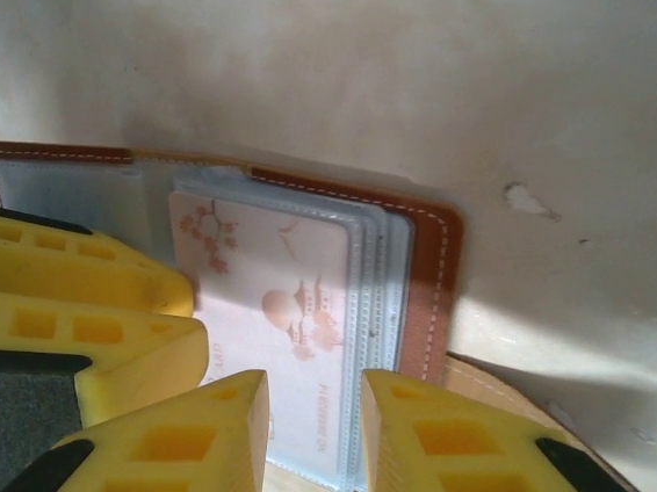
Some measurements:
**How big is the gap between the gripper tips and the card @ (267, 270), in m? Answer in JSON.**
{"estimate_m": 0.04}

